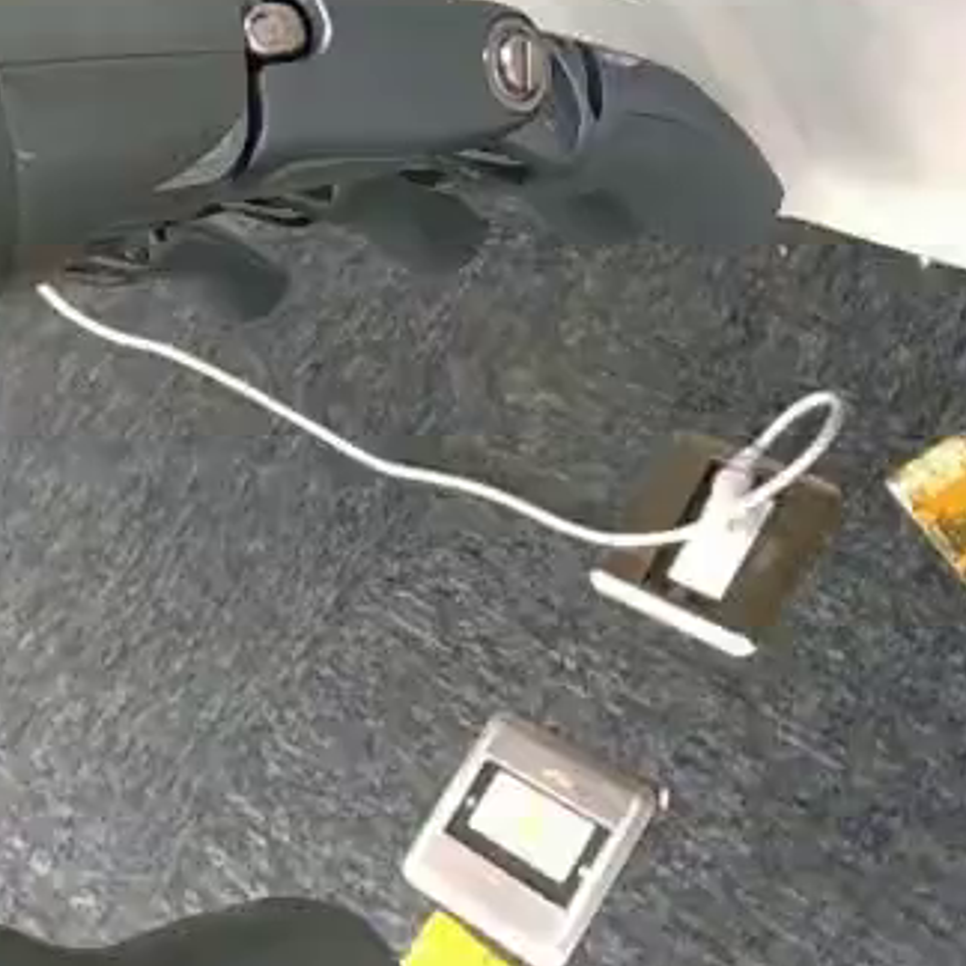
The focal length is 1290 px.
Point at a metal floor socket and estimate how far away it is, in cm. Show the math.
Location: (523, 845)
Edge pixels: (474, 928), (580, 755)
Apparent size = √((580 - 474)² + (928 - 755)²) = 203 px
Physical size ≈ 10.2 cm
Distance from the camera = focal length · physical size / apparent size = 1290 · 10.2 / 203 = 64.8 cm
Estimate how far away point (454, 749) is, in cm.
69.3
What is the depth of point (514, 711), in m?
0.688
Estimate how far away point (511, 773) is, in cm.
67.4
